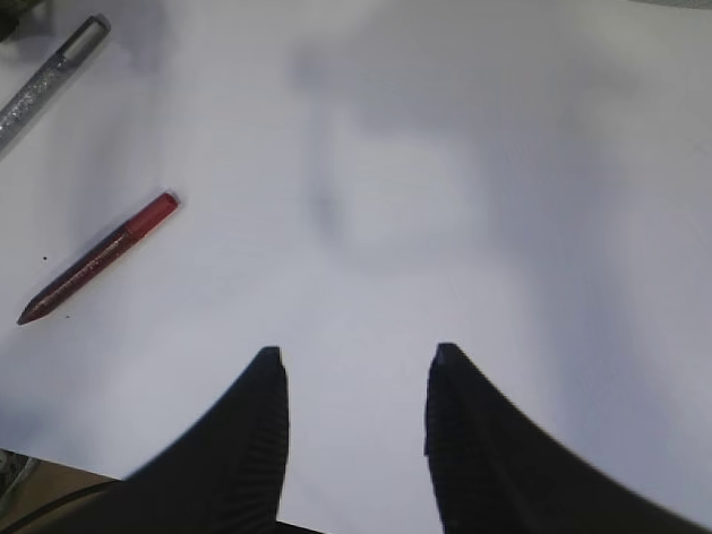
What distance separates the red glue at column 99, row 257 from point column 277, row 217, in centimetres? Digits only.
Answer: 11.5
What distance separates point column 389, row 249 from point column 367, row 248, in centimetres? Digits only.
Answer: 1.4
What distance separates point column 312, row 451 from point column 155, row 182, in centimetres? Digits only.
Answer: 20.0
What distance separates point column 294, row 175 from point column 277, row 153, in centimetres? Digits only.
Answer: 1.7
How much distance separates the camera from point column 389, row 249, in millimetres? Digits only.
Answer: 339
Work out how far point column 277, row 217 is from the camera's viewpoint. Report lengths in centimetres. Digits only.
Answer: 34.6
